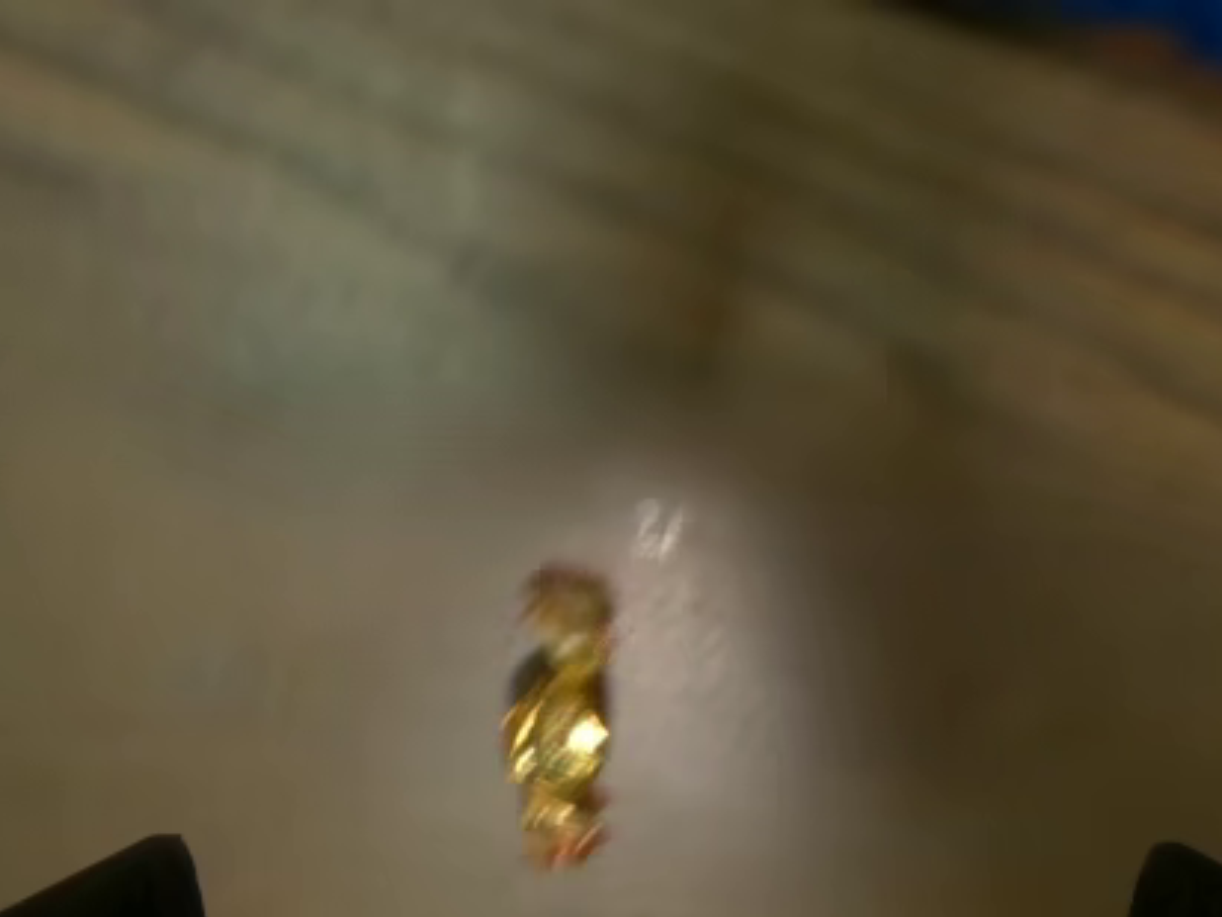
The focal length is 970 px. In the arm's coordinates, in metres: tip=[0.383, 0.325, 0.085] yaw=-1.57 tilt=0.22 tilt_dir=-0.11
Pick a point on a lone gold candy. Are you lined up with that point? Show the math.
Lone gold candy: pixel (556, 722)
Where the gripper would land: (672, 562)
Error right in the picture ≈ -0.023 m
Error up in the picture ≈ -0.035 m
Picture right, in the arm's axes = (cos(yaw), sin(yaw)) = (cos(-1.57), sin(-1.57)) = (0.001, -1.000)
Picture up, in the arm's axes = (-sin(yaw), cos(yaw)) = (1.000, 0.001)
Move = error right · picture right + error up · picture up = -0.023 · (0.001, -1.000) + (-0.035) · (1.000, 0.001) = (-0.035, 0.023) m
Goal = tip + move = (0.383, 0.325) + (-0.035, 0.023) = (0.348, 0.348) m
Distance to move = √((-0.035)² + 0.023²) = 0.042 m
Lined up (within 0.02 m)? 0.042 ≥ 0.02, so no
